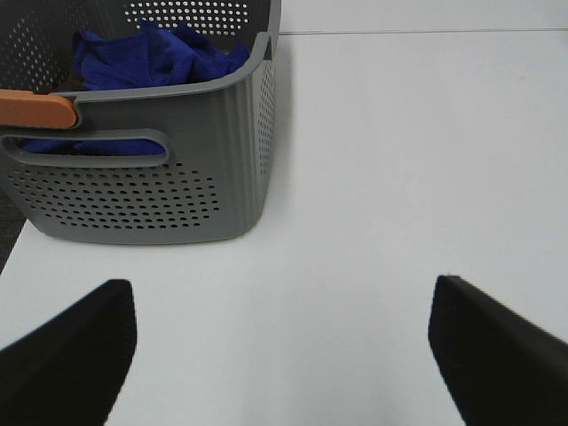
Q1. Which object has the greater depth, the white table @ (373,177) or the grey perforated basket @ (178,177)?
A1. The white table.

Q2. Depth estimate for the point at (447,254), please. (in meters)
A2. 0.417 m.

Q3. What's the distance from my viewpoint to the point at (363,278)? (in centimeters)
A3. 40.1 cm.

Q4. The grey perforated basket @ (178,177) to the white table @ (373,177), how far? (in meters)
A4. 0.226 m.

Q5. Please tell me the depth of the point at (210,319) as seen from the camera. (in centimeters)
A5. 37.7 cm.

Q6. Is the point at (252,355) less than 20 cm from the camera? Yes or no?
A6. No.

